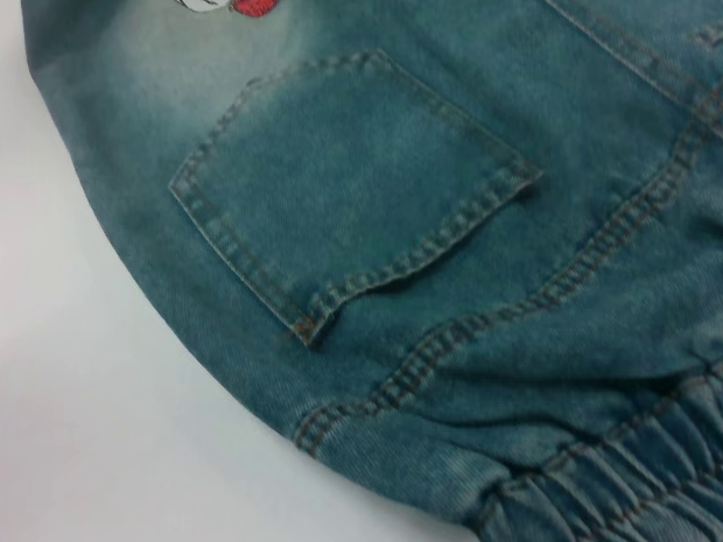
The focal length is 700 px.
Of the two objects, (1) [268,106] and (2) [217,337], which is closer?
(2) [217,337]

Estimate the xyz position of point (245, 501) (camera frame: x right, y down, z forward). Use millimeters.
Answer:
(-38, 76, 235)

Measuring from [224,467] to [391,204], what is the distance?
0.386 ft

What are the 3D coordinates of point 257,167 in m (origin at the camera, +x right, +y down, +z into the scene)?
(-0.045, -0.045, 0.308)

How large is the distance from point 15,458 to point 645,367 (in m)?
0.23

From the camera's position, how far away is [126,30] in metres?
0.39

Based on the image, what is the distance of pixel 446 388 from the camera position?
23.3cm

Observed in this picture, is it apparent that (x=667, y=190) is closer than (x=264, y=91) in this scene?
Yes

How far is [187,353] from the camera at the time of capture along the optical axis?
0.893ft

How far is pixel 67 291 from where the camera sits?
305mm

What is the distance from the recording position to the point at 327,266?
0.896ft

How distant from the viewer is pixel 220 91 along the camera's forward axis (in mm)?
345

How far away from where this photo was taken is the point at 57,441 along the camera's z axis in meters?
0.27

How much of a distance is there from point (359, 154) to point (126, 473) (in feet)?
0.50

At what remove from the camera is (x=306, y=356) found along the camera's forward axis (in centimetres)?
25.7

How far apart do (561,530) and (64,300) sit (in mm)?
217

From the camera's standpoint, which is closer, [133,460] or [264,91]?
[133,460]

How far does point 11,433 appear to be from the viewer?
27.4 cm

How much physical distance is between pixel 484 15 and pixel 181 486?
0.23 m

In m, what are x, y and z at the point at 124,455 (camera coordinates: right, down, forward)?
(-0.085, 0.066, 0.256)

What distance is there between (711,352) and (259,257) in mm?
165
